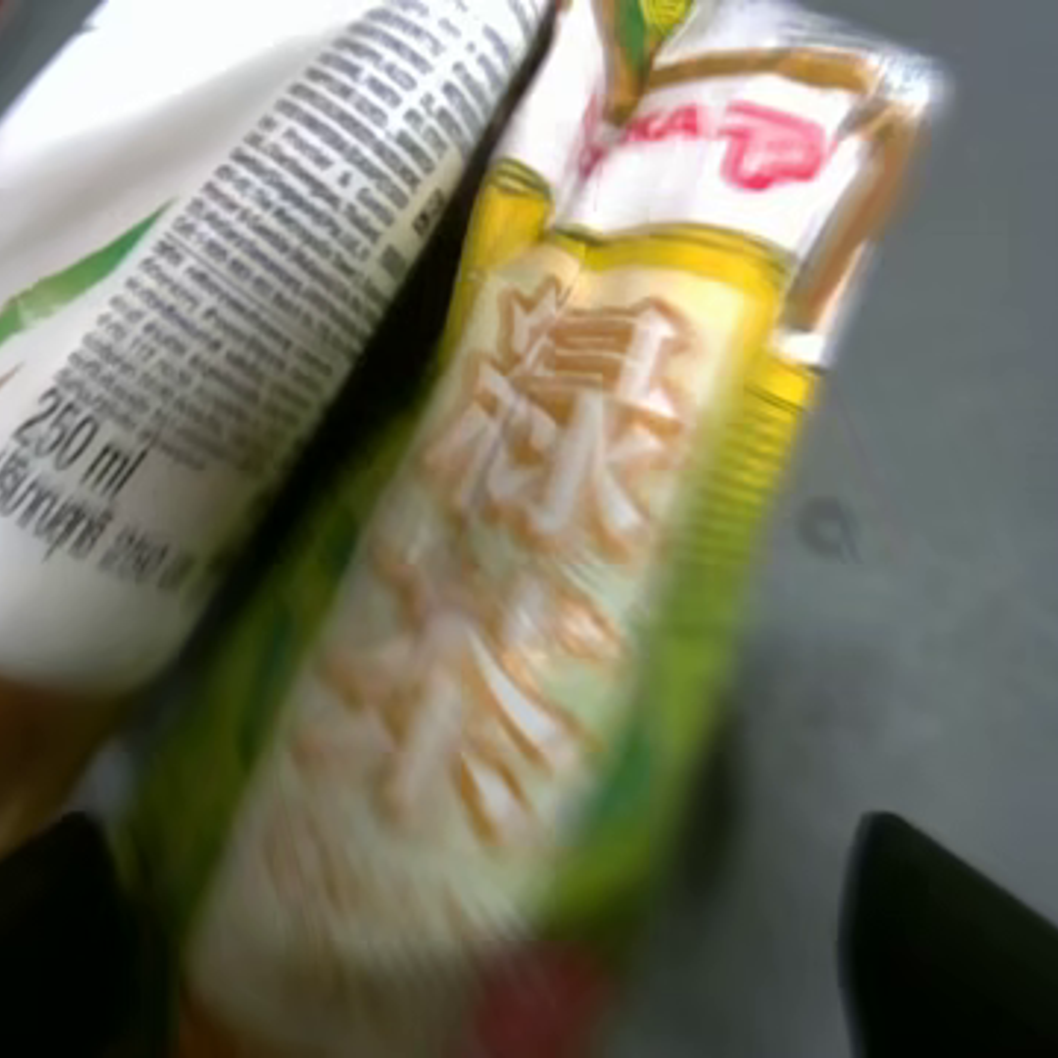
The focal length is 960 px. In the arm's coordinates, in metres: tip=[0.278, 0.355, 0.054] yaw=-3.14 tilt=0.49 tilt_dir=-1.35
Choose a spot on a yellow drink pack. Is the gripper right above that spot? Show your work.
Yellow drink pack: pixel (398, 836)
Going straight down, the gripper lands at: (454, 868)
Offset right in the image ≈ -0.001 m
Offset up in the image ≈ 0.010 m
Image right, in the arm's axes = (cos(yaw), sin(yaw)) = (cos(-3.14), sin(-3.14)) = (-1.000, -0.002)
Image up, in the arm's axes = (-sin(yaw), cos(yaw)) = (0.002, -1.000)
Move = offset right × image right + offset up × image up = -0.001 × (-1.000, -0.002) + 0.010 × (0.002, -1.000) = (0.001, -0.010) m
Goal = tip + move = (0.278, 0.355) + (0.001, -0.010) = (0.279, 0.345) m
Distance to move = √(0.001² + (-0.010)²) = 0.010 m
Lined up (within 0.02 m)? 0.010 < 0.02, so yes
